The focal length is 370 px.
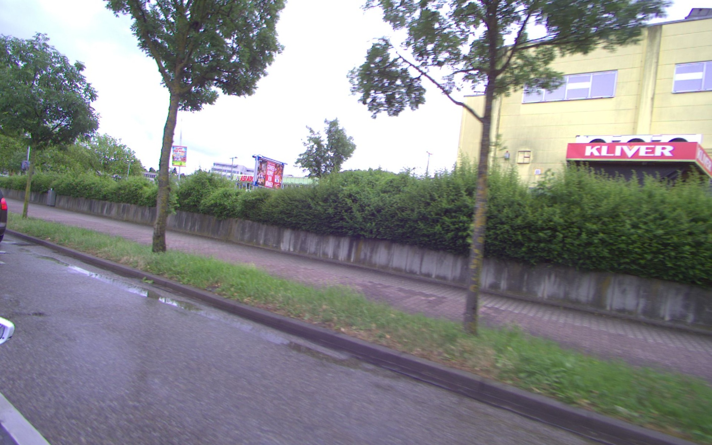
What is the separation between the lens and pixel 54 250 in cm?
985

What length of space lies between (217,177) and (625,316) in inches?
657

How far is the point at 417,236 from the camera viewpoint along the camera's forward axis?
1124cm

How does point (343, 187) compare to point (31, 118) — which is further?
point (31, 118)

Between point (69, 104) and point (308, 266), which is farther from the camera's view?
point (69, 104)

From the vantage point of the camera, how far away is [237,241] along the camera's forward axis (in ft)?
52.0

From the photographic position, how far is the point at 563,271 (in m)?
9.41

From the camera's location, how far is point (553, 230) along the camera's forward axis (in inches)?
361

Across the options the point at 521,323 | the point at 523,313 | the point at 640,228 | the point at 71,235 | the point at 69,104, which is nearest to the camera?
the point at 521,323

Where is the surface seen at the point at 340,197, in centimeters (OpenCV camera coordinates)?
(-59, -113, 1242)

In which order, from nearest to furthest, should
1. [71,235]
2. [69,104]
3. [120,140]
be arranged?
[71,235]
[69,104]
[120,140]

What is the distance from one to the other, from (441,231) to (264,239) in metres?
7.60

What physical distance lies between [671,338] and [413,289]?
16.8 ft

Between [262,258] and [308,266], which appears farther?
[262,258]

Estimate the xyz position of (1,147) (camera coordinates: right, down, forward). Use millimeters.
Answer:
(-51493, -11784, 52935)

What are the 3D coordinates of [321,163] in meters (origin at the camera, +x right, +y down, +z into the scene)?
(-1.50, -2.79, 15.35)

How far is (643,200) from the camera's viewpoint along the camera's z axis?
8.72 metres

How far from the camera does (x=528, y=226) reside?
31.0 ft

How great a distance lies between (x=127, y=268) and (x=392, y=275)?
6842 millimetres

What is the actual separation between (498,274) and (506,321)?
3453mm

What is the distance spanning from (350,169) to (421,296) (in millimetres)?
6435

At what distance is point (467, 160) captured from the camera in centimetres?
1117

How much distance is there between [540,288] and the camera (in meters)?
9.67
